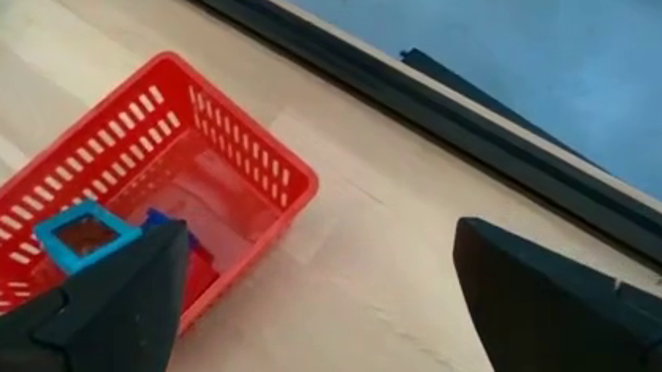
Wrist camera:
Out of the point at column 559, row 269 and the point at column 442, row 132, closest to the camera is the point at column 559, row 269.
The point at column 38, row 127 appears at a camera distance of 30.6 cm.
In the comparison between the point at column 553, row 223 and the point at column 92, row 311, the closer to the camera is the point at column 92, row 311.
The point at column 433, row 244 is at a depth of 28.0 cm.
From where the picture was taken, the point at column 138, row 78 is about 25.1 cm away.
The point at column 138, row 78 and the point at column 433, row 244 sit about 17.6 cm from each other.
